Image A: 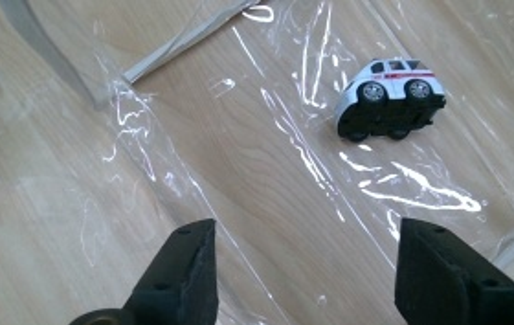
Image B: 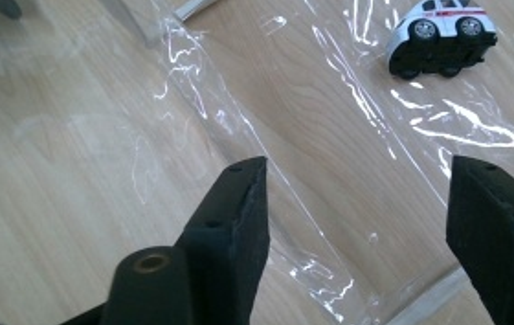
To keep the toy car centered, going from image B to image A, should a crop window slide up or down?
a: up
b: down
b
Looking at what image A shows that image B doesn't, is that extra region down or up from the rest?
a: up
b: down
a
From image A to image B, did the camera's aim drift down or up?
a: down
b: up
a
